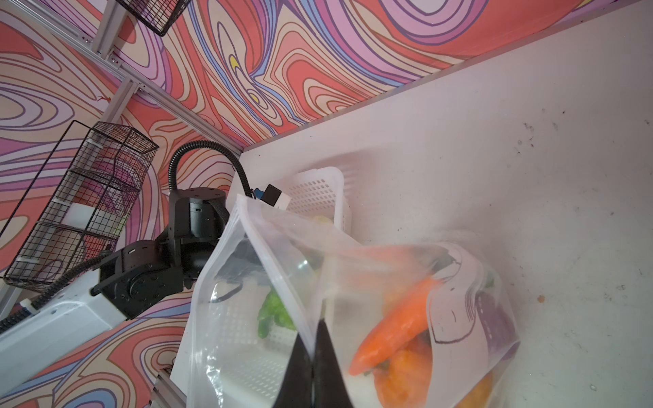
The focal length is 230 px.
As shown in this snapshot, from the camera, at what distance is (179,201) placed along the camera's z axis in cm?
28.8

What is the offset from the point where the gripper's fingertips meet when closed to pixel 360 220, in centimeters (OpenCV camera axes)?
(9.2, -1.8, 35.8)

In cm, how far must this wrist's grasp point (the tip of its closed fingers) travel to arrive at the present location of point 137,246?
31.1

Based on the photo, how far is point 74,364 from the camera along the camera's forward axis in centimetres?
55.2

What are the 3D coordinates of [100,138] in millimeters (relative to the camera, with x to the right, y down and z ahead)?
(-560, -160, 599)

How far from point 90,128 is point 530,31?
0.972 meters

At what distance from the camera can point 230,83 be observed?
2.153 ft

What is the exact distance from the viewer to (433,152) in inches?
16.24

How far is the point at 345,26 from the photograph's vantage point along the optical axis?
462 millimetres

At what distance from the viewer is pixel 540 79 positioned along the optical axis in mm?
350

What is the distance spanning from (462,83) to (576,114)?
0.173m

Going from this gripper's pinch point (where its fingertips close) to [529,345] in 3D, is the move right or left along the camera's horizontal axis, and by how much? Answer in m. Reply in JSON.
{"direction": "right", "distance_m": 0.243}

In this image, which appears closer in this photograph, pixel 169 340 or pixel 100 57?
pixel 100 57

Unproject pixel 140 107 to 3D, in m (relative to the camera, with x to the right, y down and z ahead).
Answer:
(-0.531, -0.274, 0.702)

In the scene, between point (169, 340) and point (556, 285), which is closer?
point (556, 285)

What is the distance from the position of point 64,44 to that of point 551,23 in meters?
1.060

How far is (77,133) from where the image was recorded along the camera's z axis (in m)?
0.580

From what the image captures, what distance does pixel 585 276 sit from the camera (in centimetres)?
25.0

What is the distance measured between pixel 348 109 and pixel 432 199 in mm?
354

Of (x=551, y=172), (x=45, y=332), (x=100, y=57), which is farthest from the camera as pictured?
(x=100, y=57)

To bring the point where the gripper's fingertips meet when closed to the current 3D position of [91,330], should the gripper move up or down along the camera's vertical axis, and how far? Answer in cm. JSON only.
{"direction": "down", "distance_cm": 8.3}

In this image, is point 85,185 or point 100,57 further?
point 100,57

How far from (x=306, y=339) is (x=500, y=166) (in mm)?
394

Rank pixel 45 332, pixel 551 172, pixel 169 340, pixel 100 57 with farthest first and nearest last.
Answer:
1. pixel 169 340
2. pixel 100 57
3. pixel 551 172
4. pixel 45 332

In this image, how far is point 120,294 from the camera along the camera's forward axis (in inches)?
10.21

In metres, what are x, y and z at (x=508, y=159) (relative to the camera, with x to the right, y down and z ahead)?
(0.287, -0.060, 0.335)

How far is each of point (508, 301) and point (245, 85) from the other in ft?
2.339
